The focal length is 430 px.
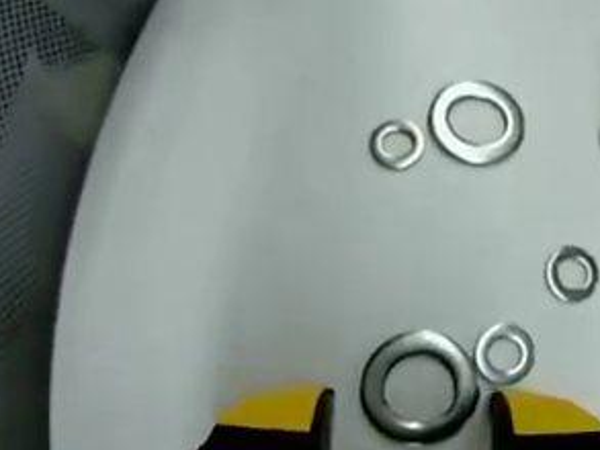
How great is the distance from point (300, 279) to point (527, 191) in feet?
0.274

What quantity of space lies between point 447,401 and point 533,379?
0.028 metres

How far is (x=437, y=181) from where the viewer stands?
14.3 cm

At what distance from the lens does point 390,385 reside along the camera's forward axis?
0.412 ft

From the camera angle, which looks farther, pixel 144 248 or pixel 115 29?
pixel 115 29

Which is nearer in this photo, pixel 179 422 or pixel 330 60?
pixel 179 422

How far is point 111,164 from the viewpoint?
0.585ft

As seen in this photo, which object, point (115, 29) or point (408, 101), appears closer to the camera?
point (408, 101)

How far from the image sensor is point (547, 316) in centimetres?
12.0

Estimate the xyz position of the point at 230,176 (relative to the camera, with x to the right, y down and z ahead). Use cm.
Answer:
(-2.6, -1.8, 16.2)

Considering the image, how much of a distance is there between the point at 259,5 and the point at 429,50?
86 millimetres

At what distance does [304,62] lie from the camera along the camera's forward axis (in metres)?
0.172

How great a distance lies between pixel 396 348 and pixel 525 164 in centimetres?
7.9

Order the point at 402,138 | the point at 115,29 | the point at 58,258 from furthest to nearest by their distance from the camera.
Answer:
1. the point at 115,29
2. the point at 58,258
3. the point at 402,138

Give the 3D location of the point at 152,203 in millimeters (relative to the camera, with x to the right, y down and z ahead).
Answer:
(-59, -8, 166)

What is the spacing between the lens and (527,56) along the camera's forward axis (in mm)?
152

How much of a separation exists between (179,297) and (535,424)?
0.393 feet

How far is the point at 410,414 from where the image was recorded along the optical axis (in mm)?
121

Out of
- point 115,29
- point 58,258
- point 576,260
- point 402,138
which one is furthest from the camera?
point 115,29

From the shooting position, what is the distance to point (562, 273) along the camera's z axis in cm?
12.3

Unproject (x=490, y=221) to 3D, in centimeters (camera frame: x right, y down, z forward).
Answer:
(6.3, -0.1, 13.4)

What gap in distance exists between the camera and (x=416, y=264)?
13.6cm

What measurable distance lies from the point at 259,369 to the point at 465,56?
0.142 meters
